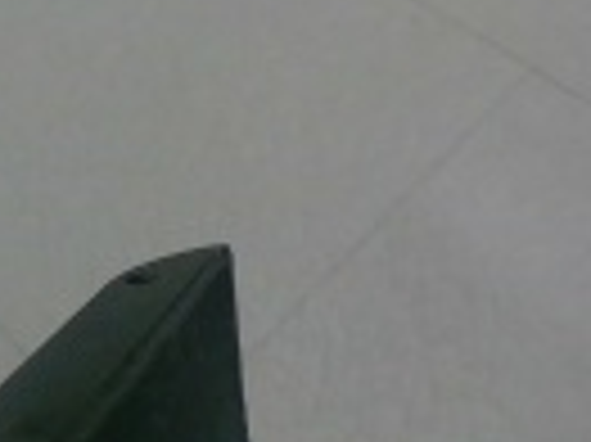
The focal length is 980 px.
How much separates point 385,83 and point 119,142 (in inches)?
2.02

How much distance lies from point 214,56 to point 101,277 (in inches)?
1.90

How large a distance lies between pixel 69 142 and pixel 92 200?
1.6 cm

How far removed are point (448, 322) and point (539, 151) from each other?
0.033 meters

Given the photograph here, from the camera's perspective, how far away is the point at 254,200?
0.574ft

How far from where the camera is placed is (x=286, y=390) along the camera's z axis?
0.154 meters

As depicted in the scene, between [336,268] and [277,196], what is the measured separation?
0.019 m

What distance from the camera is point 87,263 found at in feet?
0.595

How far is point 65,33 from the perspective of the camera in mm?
213

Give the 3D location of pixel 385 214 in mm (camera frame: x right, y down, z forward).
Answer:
(15, -1, 164)

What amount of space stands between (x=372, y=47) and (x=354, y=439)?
2.94 inches

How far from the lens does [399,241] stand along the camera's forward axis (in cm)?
16.0

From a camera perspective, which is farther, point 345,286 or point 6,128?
point 6,128

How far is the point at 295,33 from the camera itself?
19.2 centimetres

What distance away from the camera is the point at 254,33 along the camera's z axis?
19.5 cm

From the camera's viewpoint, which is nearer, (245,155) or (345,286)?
(345,286)

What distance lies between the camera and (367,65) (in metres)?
0.182

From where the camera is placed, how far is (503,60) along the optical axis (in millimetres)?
171

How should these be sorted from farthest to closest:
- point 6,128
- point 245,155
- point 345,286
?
point 6,128 > point 245,155 > point 345,286

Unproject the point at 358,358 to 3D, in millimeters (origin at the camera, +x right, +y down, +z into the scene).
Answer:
(10, 21, 152)

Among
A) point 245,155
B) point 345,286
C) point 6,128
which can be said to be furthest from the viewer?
point 6,128

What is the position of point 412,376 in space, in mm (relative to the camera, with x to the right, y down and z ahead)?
(18, 24, 147)
